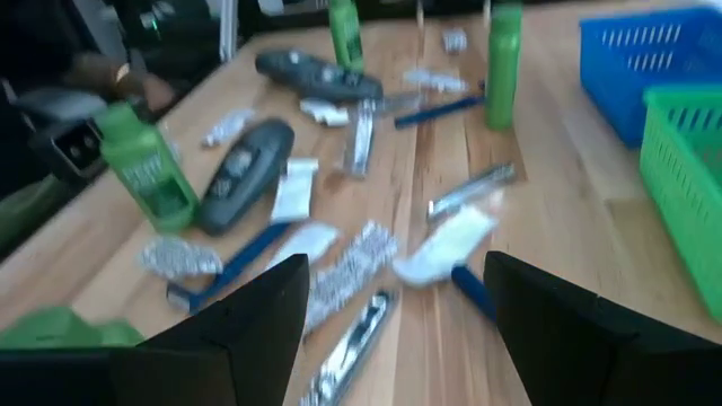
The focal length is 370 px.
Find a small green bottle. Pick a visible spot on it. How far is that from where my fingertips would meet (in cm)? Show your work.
Where the fingertips would meet: at (403, 265), depth ≈ 10.9 cm
Small green bottle: at (344, 56), depth ≈ 44.7 cm
Ahead = object depth - fingertip depth = 44.7 - 10.9 = 33.8 cm
Right of the fingertips ≈ -3.9 cm
Down from the fingertips ≈ -19.8 cm
Total distance = √(ahead² + right² + down²) = √(33.8² + (-3.9)² + (-19.8)²) = 39.4 cm
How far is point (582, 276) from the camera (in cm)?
20.8
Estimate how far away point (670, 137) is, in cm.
20.7
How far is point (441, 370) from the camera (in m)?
0.179
